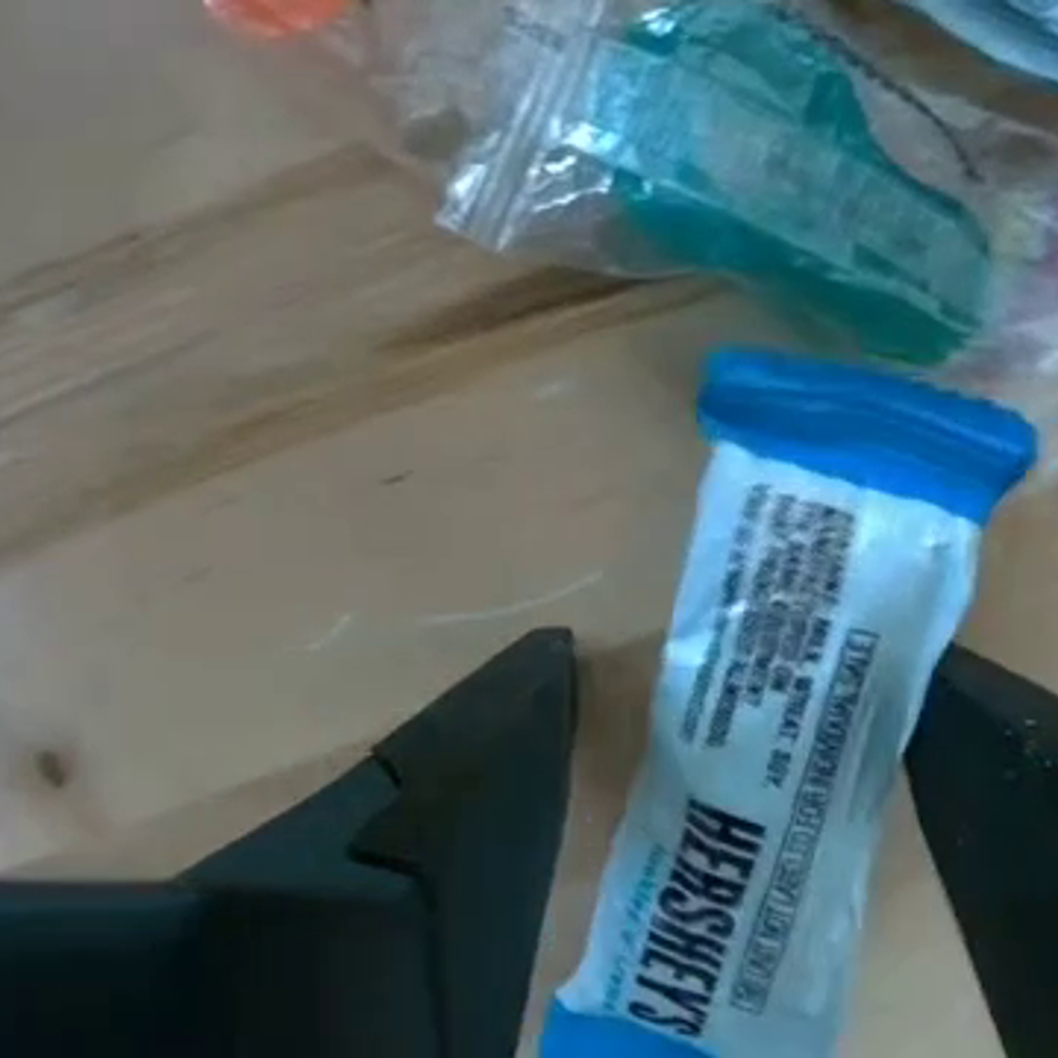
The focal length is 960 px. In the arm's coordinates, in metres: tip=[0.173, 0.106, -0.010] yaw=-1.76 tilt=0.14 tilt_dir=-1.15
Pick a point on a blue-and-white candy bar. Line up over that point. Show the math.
Blue-and-white candy bar: pixel (789, 721)
Spot straight below the gripper: (759, 684)
Offset right in the image ~ -0.001 m
Offset up in the image ~ 0.004 m
Image right, in the arm's axes = (cos(yaw), sin(yaw)) = (cos(-1.76), sin(-1.76)) = (-0.188, -0.982)
Image up, in the arm's axes = (-sin(yaw), cos(yaw)) = (0.982, -0.188)
Move = offset right * image right + offset up * image up = -0.001 * (-0.188, -0.982) + 0.004 * (0.982, -0.188) = (0.004, 0.000) m
Goal = tip + move = (0.173, 0.106) + (0.004, 0.000) = (0.177, 0.106) m
Distance to move = sqrt(0.004**2 + 0.000**2) = 0.004 m
Lined up before the move (within 0.02 m)? 0.004 < 0.02, so yes
